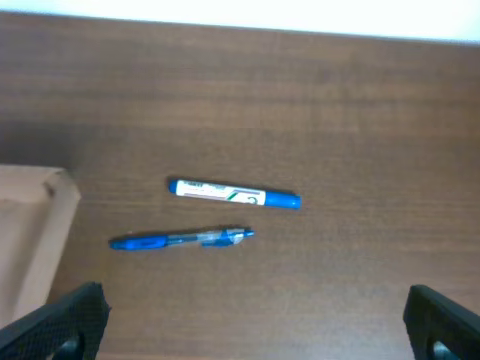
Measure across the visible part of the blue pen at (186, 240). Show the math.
Physical size ~ 14.1 cm
Opposite edges: (111, 247), (252, 235)
Apparent size = sqrt((252 - 111)**2 + (247 - 235)**2) = 142 px
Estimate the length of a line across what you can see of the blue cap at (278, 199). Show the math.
Physical size ~ 3.8 cm
Opposite edges: (266, 198), (300, 202)
Apparent size = sqrt((300 - 266)**2 + (202 - 198)**2) = 34 px
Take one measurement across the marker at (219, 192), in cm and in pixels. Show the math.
Physical size ~ 14.0 cm
Opposite edges: (169, 186), (300, 202)
Apparent size = sqrt((300 - 169)**2 + (202 - 186)**2) = 132 px
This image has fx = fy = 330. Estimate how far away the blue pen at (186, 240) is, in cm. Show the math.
Depth = focal length * physical size / apparent size = 330 * 14.1 / 142 = 32.8 cm
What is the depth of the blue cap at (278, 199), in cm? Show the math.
Depth = focal length * physical size / apparent size = 330 * 3.8 / 34 = 36.9 cm
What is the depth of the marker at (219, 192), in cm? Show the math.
Depth = focal length * physical size / apparent size = 330 * 14.0 / 132 = 35.0 cm
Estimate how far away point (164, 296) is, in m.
0.320
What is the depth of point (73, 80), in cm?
38.0
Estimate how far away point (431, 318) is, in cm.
8.2
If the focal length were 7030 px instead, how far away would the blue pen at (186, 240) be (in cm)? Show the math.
Depth = focal length * physical size / apparent size = 7030 * 14.1 / 142 = 698.0 cm
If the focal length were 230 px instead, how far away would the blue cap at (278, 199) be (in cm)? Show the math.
Depth = focal length * physical size / apparent size = 230 * 3.8 / 34 = 25.7 cm
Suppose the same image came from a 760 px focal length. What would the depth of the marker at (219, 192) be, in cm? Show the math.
Depth = focal length * physical size / apparent size = 760 * 14.0 / 132 = 80.6 cm
